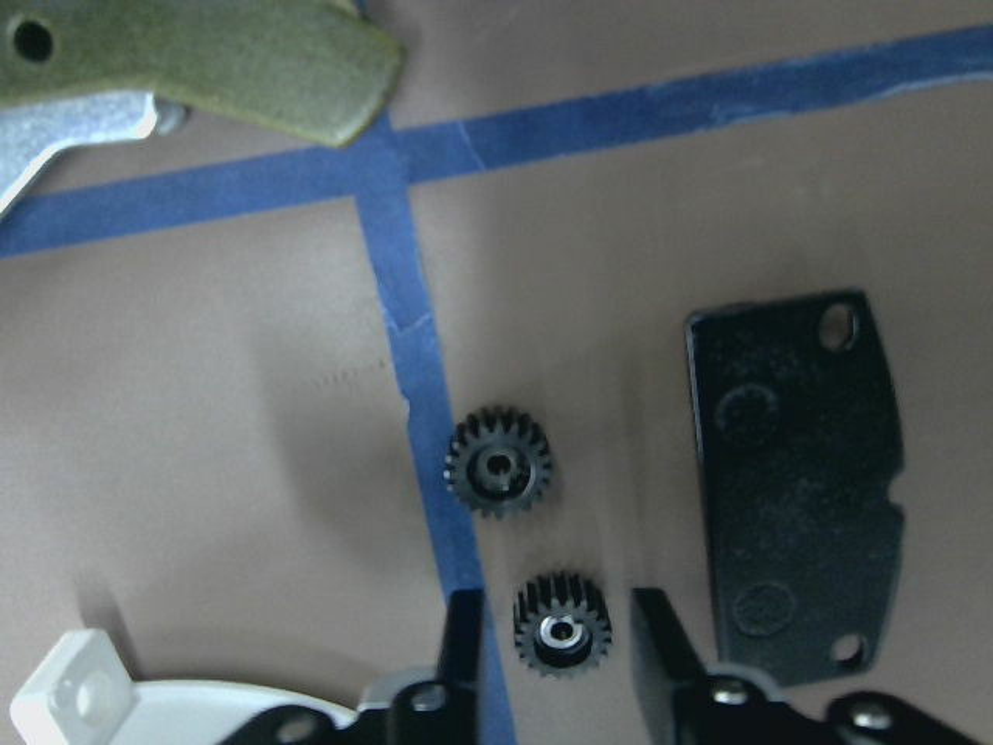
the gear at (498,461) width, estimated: 2.1 centimeters.
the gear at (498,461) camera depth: 14.8 centimeters.
